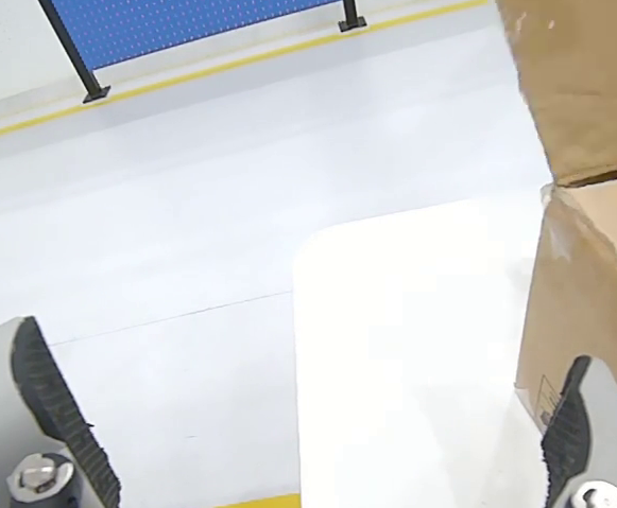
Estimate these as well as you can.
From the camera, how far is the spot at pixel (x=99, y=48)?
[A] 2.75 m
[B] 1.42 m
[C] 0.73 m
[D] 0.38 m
[A]
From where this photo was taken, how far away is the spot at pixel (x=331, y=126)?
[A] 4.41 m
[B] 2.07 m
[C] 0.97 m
[B]
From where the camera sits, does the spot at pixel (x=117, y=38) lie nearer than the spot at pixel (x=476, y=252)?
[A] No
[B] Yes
[A]
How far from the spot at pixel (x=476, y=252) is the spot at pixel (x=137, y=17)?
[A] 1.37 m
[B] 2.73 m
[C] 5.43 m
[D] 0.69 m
[B]
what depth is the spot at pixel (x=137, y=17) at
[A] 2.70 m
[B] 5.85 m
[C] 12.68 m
[A]
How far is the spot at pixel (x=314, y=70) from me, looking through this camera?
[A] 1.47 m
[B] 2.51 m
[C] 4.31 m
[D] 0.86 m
[B]
